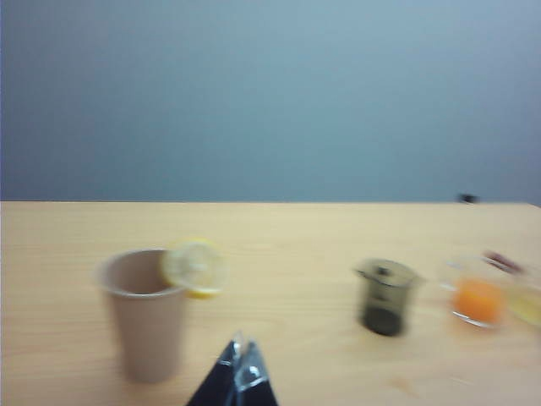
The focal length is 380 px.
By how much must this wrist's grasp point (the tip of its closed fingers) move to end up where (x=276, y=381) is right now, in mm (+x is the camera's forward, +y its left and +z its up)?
(242, -8, -118)

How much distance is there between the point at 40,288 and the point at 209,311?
19.8cm

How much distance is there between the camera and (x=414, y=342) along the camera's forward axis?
1.311 feet

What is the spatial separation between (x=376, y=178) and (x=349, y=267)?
2.189 ft

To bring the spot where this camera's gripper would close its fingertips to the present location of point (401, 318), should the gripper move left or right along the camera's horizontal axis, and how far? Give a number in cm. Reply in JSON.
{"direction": "right", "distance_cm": 13.8}

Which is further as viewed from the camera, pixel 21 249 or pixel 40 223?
pixel 40 223

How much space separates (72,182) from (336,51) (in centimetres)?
68.3

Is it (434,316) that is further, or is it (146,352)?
(434,316)

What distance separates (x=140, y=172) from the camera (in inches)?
34.64

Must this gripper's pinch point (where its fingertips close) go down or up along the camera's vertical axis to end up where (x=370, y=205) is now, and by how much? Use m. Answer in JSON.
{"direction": "up", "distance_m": 0.034}

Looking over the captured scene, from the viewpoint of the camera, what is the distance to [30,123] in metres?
0.788

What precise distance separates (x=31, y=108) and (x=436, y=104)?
1.006 metres

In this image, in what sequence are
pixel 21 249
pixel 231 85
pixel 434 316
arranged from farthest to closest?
1. pixel 231 85
2. pixel 21 249
3. pixel 434 316

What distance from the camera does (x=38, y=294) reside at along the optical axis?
0.427 meters

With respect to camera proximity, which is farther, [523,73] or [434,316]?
[523,73]

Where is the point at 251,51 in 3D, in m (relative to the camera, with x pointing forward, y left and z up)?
(0.871, 0.059, 0.346)

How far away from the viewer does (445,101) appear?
1.107 metres

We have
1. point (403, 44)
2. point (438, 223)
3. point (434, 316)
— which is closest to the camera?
point (434, 316)

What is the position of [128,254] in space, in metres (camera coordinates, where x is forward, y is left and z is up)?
(0.335, 0.130, -0.044)

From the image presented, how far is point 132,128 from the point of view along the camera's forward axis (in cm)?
84.6

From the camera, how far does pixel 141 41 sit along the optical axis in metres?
0.797

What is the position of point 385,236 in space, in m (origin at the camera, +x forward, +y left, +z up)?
(0.657, -0.185, -0.056)

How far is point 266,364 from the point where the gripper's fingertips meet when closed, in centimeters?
28.2

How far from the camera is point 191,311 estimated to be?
0.420 metres

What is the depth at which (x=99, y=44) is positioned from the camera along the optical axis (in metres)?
0.778

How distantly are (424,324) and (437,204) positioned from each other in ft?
1.534

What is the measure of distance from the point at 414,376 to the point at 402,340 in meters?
0.051
